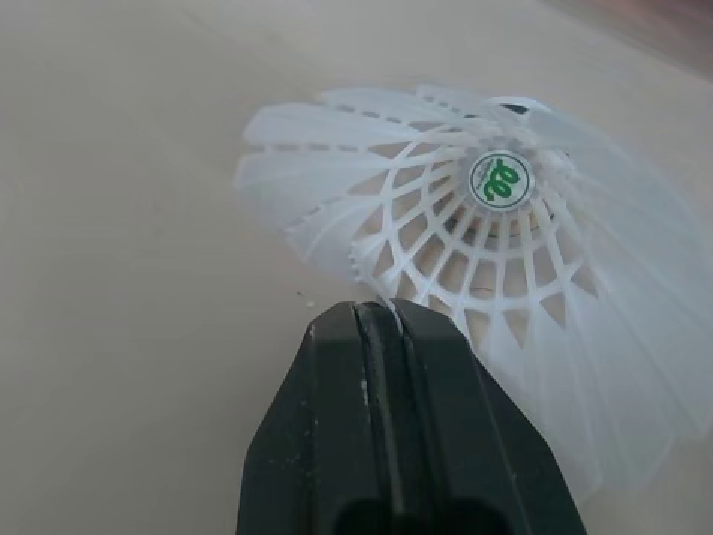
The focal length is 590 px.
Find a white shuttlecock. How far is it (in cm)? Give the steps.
Location: (492, 212)
Edges: (335, 91), (709, 417)
Apparent span = √((709 − 335)² + (417 − 91)²) = 496 px
Actual span ≈ 10.1 cm
Depth = focal length × actual span ÷ apparent span = 590 × 10.1 ÷ 496 = 12.0 cm
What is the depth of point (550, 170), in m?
0.134
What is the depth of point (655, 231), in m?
0.135
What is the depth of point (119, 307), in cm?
9.1
